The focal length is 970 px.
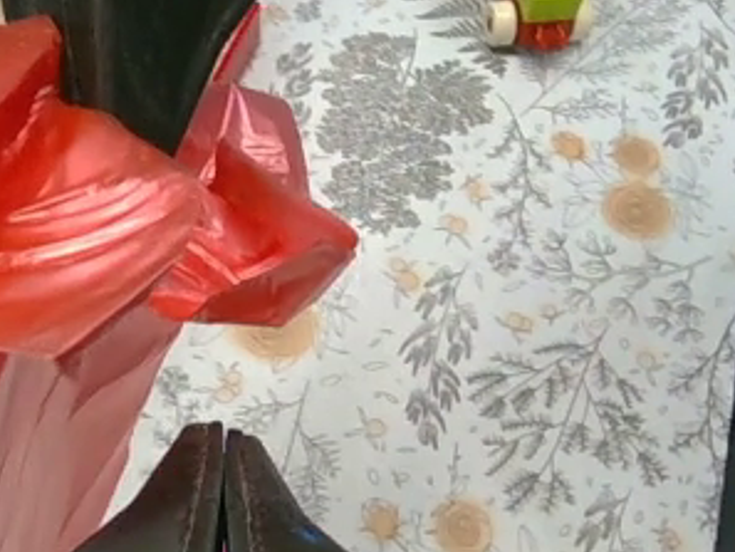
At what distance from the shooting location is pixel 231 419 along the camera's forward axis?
479mm

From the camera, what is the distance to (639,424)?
0.505 metres

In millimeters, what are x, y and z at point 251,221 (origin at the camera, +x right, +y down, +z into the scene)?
(-16, -8, 136)

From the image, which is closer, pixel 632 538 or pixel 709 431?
pixel 632 538

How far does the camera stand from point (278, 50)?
0.619 metres

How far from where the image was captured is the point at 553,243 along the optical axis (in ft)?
1.837

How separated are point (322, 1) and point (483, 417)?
30.4 cm

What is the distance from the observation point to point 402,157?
0.581m

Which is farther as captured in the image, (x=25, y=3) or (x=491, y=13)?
(x=491, y=13)

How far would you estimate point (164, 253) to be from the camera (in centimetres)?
10.3

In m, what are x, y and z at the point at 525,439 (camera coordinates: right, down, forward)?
(0.078, 0.081, 0.493)

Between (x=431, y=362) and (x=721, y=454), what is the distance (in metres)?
0.148

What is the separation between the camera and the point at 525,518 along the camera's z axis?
0.470 m

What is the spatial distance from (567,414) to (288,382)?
0.142m

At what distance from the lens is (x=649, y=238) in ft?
1.869

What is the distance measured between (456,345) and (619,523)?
4.64 inches

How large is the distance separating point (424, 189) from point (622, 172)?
118mm

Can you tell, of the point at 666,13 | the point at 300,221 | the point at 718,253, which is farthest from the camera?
the point at 666,13

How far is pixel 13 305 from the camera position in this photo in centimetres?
9.7

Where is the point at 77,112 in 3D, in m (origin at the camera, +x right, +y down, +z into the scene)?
(-0.034, -0.019, 0.112)

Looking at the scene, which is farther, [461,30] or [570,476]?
[461,30]

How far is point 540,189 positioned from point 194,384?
0.232m

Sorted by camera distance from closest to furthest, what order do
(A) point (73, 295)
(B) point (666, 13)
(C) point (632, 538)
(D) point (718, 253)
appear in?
1. (A) point (73, 295)
2. (C) point (632, 538)
3. (D) point (718, 253)
4. (B) point (666, 13)
